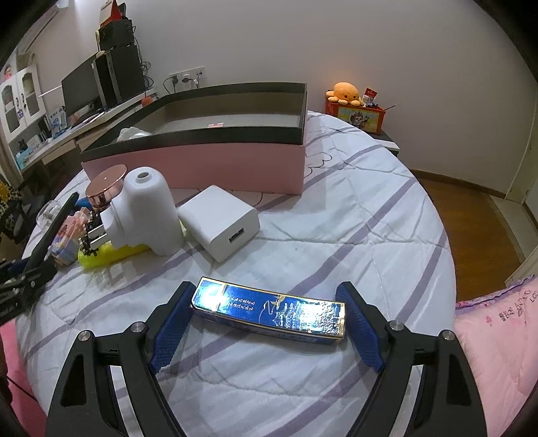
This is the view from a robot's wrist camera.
Operator: Give your best guess for how wide the white charger cube is.
Robot: about 3.9 cm
Operator: depth of the white charger cube
Robot: about 12.5 cm
